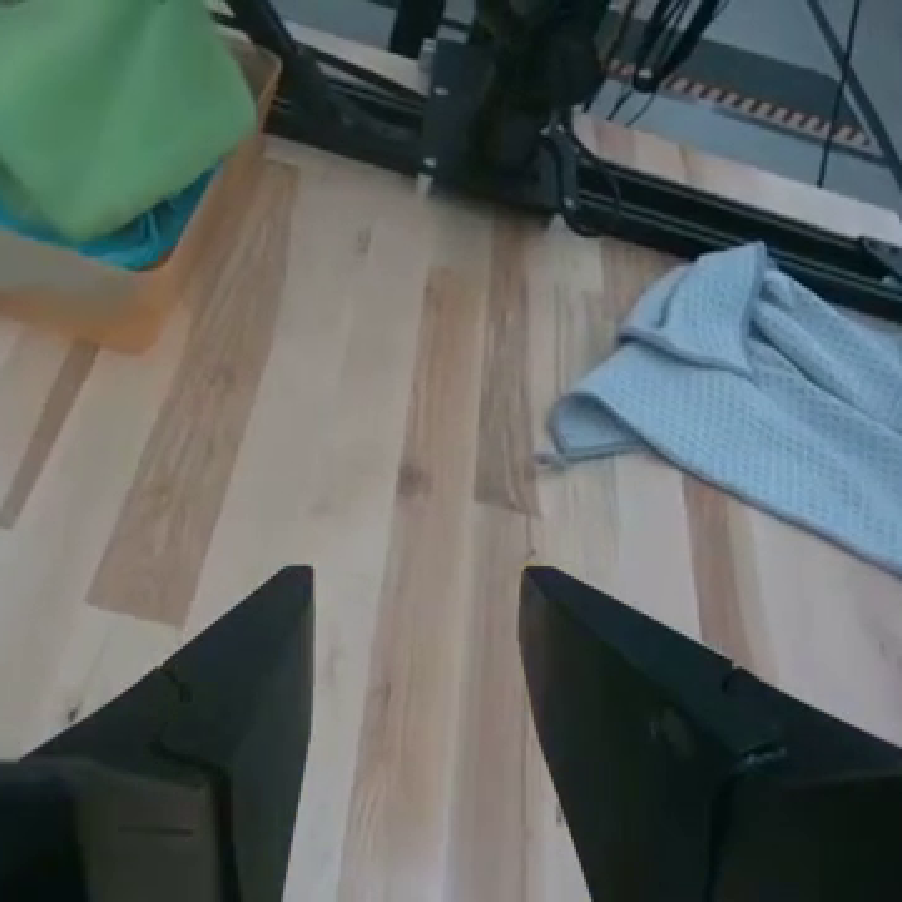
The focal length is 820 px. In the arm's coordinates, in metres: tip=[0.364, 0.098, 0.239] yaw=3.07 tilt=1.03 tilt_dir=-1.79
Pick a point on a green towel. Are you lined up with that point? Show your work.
Green towel: pixel (96, 91)
Where the gripper would land if lowered vertically: below the picture
Offset right in the picture ~ -0.109 m
Offset up in the picture ~ 0.364 m
Picture right, in the arm's axes = (cos(yaw), sin(yaw)) = (cos(3.07), sin(3.07)) = (-0.997, 0.072)
Picture up, in the arm's axes = (-sin(yaw), cos(yaw)) = (-0.072, -0.997)
Move = offset right * picture right + offset up * picture up = -0.109 * (-0.997, 0.072) + 0.364 * (-0.072, -0.997) = (0.082, -0.371) m
New position = tip + move = (0.364, 0.098) + (0.082, -0.371) = (0.446, -0.273) m
Distance to move = sqrt(0.082**2 + (-0.371)**2) = 0.380 m
Lined up (within 0.02 m)? 0.380 >= 0.02, so no
